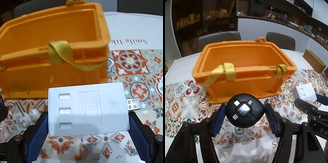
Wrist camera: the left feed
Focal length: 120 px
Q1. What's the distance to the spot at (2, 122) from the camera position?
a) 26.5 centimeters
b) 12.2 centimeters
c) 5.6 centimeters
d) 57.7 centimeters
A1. a)

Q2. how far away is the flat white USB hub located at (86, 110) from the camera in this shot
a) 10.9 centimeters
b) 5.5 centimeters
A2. a)

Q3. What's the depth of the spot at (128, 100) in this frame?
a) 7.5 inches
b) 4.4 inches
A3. b)

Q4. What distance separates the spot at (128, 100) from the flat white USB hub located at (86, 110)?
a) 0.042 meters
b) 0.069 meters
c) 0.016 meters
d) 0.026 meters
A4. a)

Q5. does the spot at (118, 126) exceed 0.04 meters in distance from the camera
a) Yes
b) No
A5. a)

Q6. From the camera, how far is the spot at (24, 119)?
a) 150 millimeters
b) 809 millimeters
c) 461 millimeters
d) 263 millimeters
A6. d)

